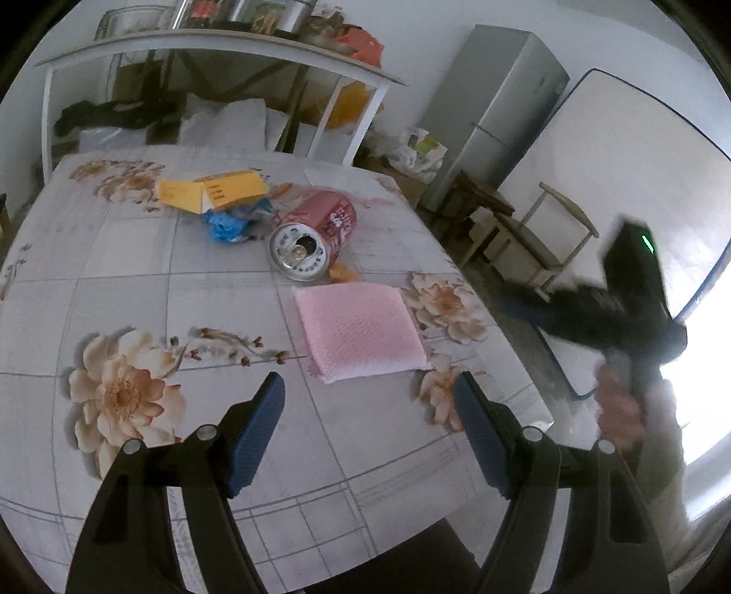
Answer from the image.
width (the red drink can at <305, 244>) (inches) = 2.3
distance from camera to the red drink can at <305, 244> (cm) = 23.8
